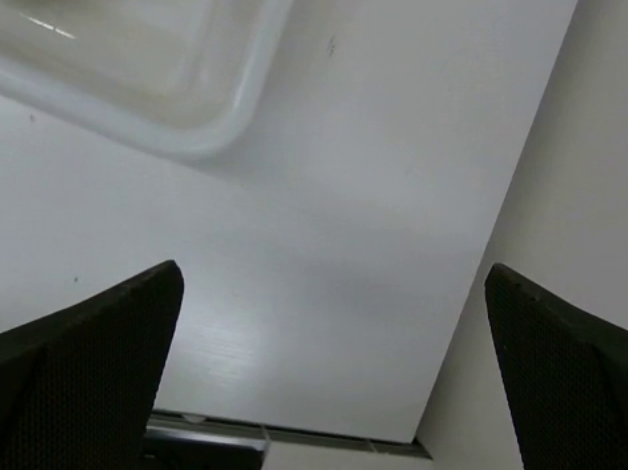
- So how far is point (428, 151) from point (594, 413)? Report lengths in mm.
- 422 millimetres
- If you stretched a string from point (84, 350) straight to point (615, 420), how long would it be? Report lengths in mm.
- 89 millimetres
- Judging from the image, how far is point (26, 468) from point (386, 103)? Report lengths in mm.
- 418 millimetres
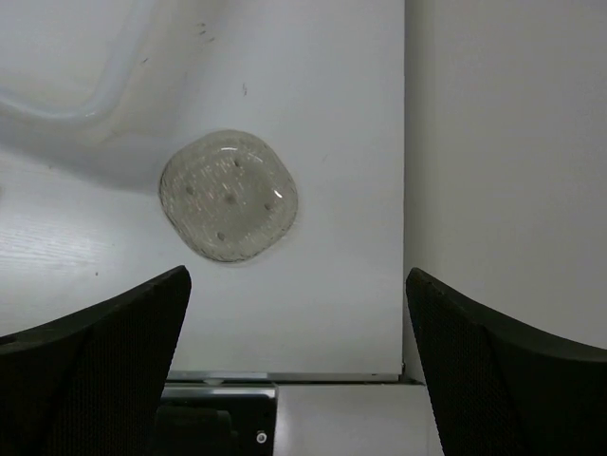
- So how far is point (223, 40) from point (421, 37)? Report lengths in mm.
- 298 millimetres
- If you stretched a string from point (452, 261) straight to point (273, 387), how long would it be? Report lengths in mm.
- 251 millimetres
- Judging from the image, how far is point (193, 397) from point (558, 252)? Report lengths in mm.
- 370 millimetres
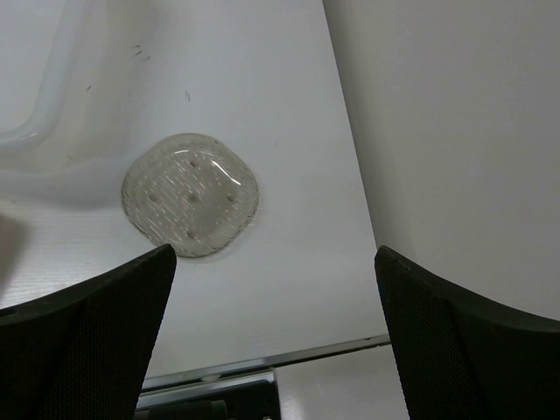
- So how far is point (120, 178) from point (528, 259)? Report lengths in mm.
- 416 millimetres
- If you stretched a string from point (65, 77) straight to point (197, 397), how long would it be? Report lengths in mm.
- 324 millimetres
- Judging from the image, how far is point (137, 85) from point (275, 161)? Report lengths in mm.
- 199 millimetres
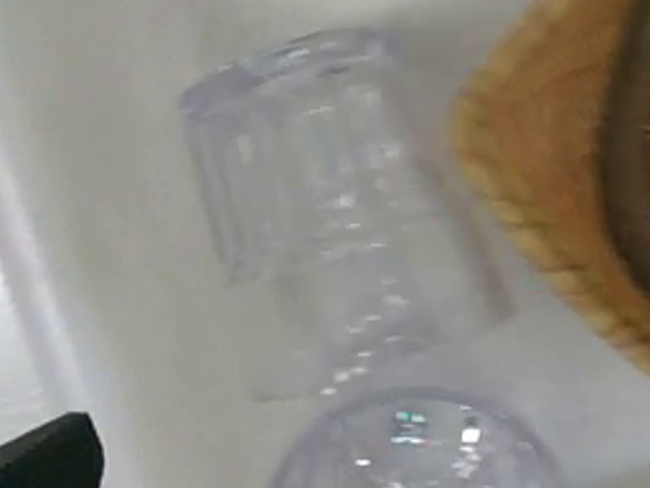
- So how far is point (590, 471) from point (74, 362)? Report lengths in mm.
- 186 millimetres
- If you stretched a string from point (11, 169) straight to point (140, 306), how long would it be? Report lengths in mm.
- 61 millimetres
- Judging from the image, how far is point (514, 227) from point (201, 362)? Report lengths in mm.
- 121 millimetres
